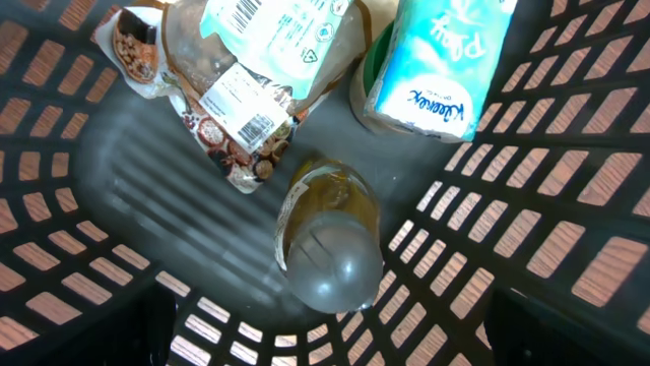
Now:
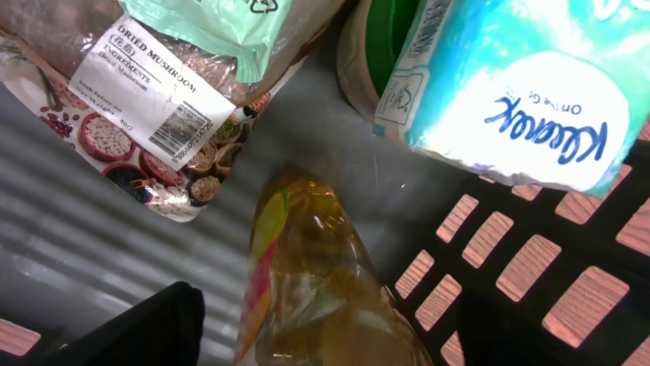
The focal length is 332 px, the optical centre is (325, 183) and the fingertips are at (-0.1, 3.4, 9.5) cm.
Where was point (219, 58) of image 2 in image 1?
[282, 87]
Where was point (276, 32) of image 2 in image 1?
[315, 73]
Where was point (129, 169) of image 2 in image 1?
[221, 152]
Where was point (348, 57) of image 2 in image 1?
[355, 88]
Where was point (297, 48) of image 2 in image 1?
[326, 84]
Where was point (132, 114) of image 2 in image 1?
[231, 116]
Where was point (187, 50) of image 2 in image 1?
[266, 82]
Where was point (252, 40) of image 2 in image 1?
[302, 76]
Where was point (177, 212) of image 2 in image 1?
[244, 185]
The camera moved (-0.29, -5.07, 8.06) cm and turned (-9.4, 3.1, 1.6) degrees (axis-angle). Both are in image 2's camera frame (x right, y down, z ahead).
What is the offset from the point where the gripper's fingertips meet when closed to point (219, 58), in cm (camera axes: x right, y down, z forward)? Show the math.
Same point in image 1: (282, 87)
Lens distortion: small
With the camera's turn undone = (282, 87) rotated by (9.4, -3.1, -1.6) degrees = (256, 25)
Parallax in x = 256 - 219 = 37 px
Pixels from centre = 256 - 325 = -69 px
Depth = (focal length * move right - pixels from centre * move ahead) / parallax = (332 * (-0.29) - (-69) * 8.06) / 37 = (-96.28 - (-556.14)) / 37 = 459.86 / 37 = 12.4 cm
Right of the camera = (x - centre x) * depth / focal length = (219 - 325) * 12.4 / 332 = -4.0 cm
Down from the camera = (y - centre y) * depth / focal length = (58 - 183) * 12.4 / 332 = -4.7 cm
Offset = (right, down, depth) - fingertips = (-4.0, -4.7, 12.4) - (-0.1, 3.4, 9.5) = (-3.9, -8.1, 2.9) cm
Would the fingertips close on that exact spot? no
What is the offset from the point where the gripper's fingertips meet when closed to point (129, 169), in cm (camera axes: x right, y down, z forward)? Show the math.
Same point in image 1: (221, 152)
Lens distortion: small
With the camera's turn undone = (221, 152) rotated by (9.4, -3.1, -1.6) degrees = (196, 98)
Parallax in y = 98 - 169 = -71 px
Pixels from centre = 98 - 183 = -85 px
Depth = (focal length * move down - pixels from centre * move ahead) / parallax = (332 * (-5.07) - (-85) * 8.06) / (-71) = (-1683.24 - (-685.1)) / (-71) = -998.14 / (-71) = 14.1 cm
Right of the camera = (x - centre x) * depth / focal length = (129 - 325) * 14.1 / 332 = -8.3 cm
Down from the camera = (y - centre y) * depth / focal length = (169 - 183) * 14.1 / 332 = -0.6 cm
Offset = (right, down, depth) - fingertips = (-8.3, -0.6, 14.1) - (-0.1, 3.4, 9.5) = (-8.2, -4.0, 4.6) cm
Would the fingertips close on that exact spot? no
